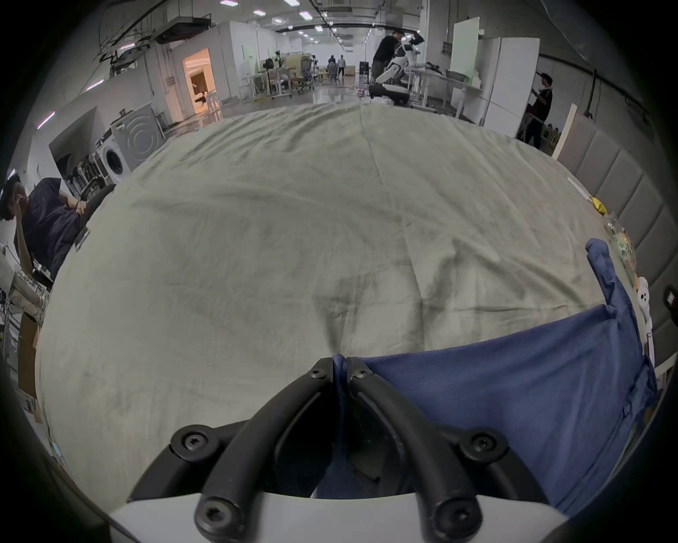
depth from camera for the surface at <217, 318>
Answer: That's 13.0 cm.
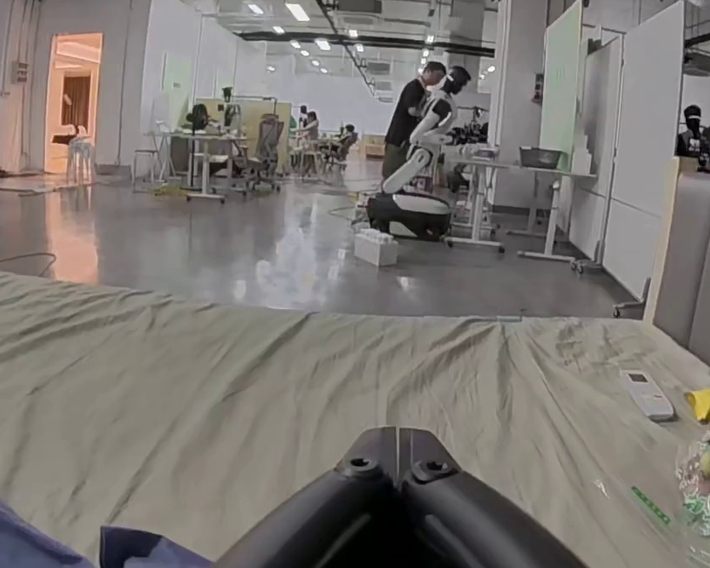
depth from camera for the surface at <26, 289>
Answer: That's 94.0 cm.
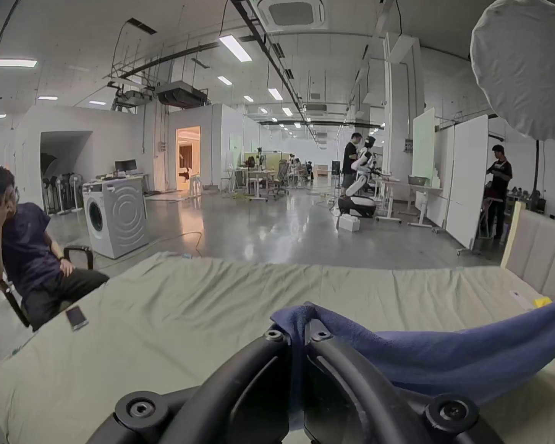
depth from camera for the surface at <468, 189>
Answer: That's 211.1 cm.
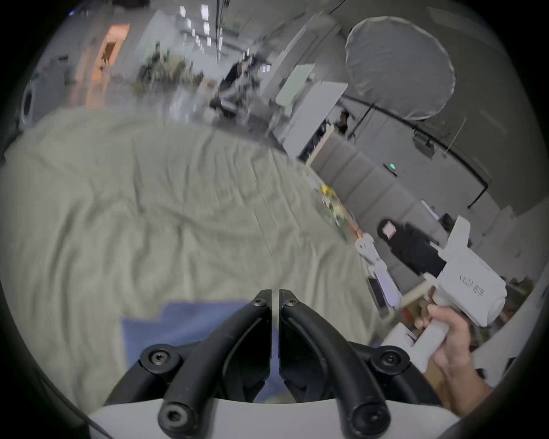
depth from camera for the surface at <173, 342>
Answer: That's 15.5 cm.
